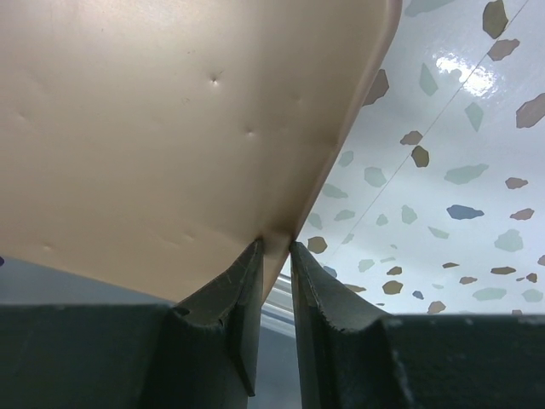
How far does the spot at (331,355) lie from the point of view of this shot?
5.2 cm
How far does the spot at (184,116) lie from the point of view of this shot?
11.4 cm
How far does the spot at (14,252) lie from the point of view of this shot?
17.8 cm
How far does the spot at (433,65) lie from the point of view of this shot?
14.4 cm
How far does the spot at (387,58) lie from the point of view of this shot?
14.6 cm
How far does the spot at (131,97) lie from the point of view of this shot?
11.3 cm
